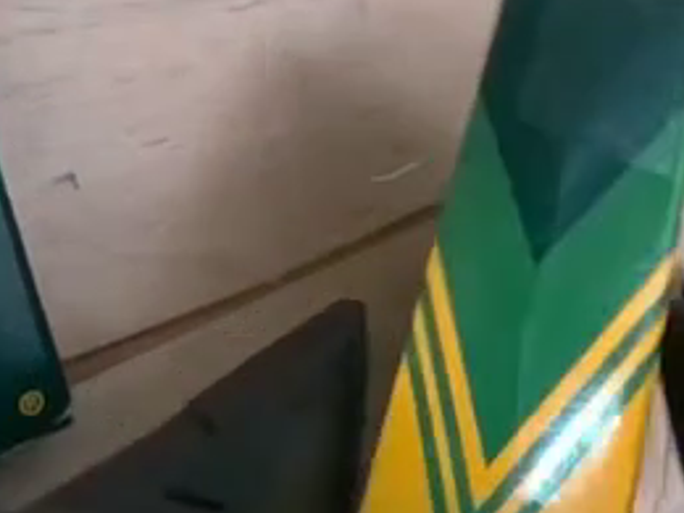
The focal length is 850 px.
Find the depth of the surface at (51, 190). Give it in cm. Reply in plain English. Around 10.1 cm.
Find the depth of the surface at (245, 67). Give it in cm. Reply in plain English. Around 11.7 cm.
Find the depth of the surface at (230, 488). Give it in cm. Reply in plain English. Around 6.4 cm.
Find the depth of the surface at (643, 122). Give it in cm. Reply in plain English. Around 9.6 cm.
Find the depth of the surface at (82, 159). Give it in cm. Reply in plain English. Around 10.3 cm.
